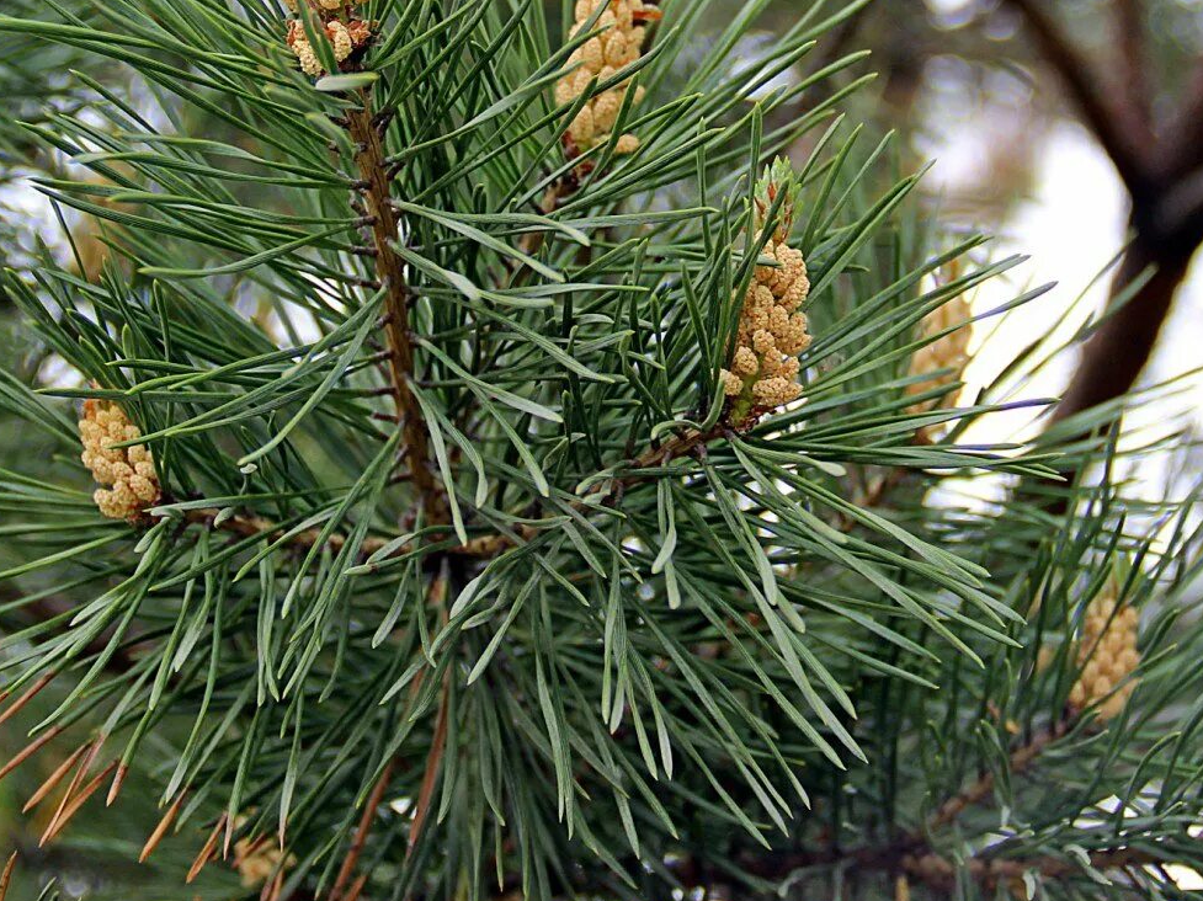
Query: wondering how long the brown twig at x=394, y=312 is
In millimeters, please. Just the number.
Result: 62
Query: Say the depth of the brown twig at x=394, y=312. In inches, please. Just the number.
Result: 15.1
